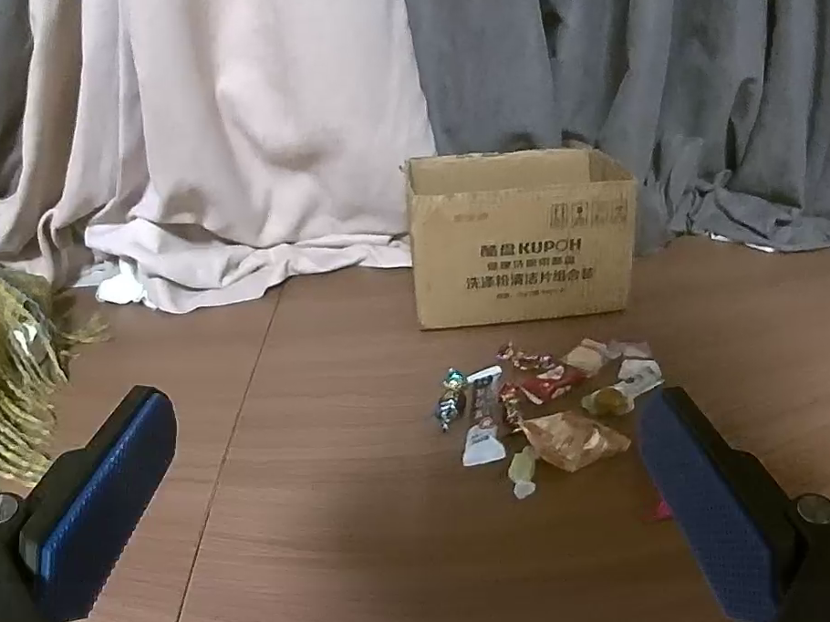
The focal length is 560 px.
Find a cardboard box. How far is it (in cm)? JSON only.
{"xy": [527, 234], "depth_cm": 53.5}
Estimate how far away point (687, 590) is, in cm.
26.8
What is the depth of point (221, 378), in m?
0.527
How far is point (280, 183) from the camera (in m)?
0.720
